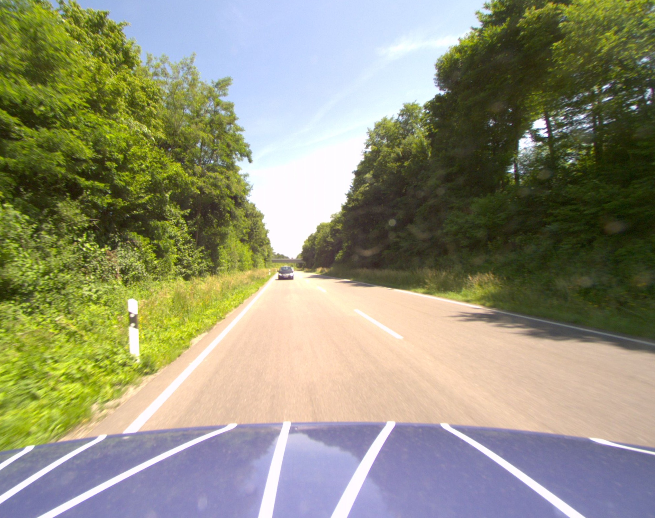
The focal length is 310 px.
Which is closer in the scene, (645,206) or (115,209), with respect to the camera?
(115,209)

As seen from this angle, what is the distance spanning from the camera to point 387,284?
74.2 ft

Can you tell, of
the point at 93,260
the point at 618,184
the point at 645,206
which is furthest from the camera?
the point at 618,184

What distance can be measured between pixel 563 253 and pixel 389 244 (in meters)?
22.3

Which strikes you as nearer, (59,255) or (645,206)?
(59,255)

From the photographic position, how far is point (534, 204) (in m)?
17.0

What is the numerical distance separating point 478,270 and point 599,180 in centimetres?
616

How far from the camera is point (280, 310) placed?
11482 mm

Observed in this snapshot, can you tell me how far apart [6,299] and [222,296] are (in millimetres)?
8278

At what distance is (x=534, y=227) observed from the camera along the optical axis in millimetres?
16503

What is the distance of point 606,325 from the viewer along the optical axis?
7.73m

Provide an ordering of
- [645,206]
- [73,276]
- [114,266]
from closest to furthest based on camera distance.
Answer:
[73,276], [114,266], [645,206]

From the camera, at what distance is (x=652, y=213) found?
451 inches

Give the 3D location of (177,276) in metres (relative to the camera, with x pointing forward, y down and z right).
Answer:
(15.83, 0.96, -8.26)

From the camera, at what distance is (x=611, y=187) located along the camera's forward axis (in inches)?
571

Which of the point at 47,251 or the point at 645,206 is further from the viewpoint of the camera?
the point at 645,206

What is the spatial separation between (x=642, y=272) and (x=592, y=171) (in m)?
5.68

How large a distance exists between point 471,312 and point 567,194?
28.6 feet

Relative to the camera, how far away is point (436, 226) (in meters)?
28.0

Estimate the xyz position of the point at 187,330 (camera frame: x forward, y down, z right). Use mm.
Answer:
(7915, 1959, -3862)

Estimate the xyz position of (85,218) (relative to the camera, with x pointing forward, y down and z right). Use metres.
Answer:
(9.84, -1.44, -8.59)

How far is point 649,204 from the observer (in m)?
12.4

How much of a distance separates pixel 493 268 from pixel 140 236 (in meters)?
17.6
